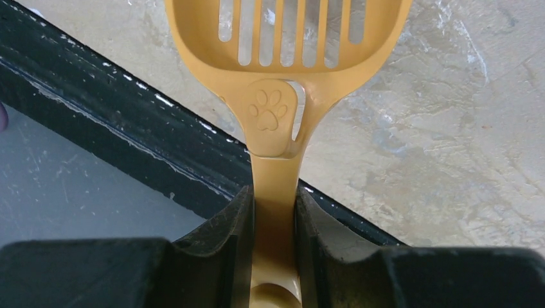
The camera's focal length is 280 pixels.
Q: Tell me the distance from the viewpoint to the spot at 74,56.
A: About 25 centimeters
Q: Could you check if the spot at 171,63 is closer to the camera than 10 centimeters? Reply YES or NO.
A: NO
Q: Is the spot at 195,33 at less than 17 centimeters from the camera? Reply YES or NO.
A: YES
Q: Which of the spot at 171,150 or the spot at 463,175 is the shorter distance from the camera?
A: The spot at 463,175
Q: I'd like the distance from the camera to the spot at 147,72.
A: About 24 centimeters
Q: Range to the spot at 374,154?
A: About 24 centimeters
